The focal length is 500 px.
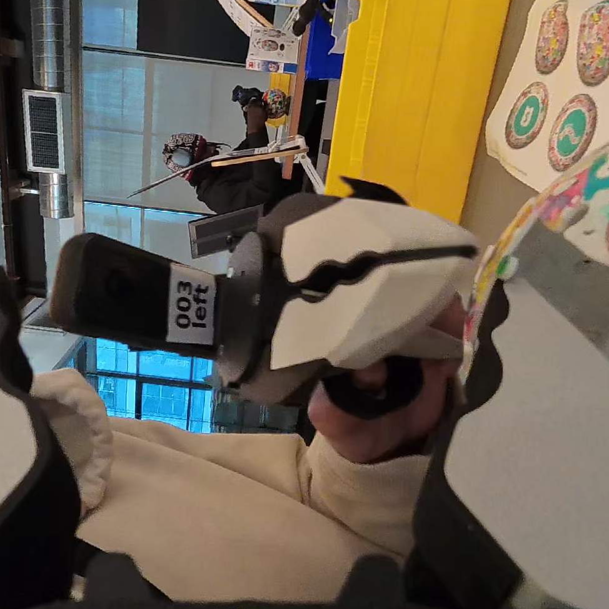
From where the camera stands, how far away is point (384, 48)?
41.6 centimetres

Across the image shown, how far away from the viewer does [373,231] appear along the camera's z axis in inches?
6.55

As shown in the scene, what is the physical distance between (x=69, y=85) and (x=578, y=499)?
516.7cm

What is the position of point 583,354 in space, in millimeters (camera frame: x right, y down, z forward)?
(50, 9, 99)

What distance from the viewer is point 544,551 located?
66 millimetres

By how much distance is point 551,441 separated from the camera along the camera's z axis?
0.265ft

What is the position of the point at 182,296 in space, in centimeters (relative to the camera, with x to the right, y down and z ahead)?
(-6.2, -0.5, 24.3)

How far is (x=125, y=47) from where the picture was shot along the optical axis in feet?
15.63

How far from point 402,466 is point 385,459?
1.4cm

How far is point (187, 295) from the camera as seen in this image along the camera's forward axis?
0.25 m

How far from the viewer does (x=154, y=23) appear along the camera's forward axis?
342.2 centimetres

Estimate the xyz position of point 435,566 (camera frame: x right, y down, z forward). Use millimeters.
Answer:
(18, 38, 77)

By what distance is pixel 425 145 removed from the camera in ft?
1.48

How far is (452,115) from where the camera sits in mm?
447
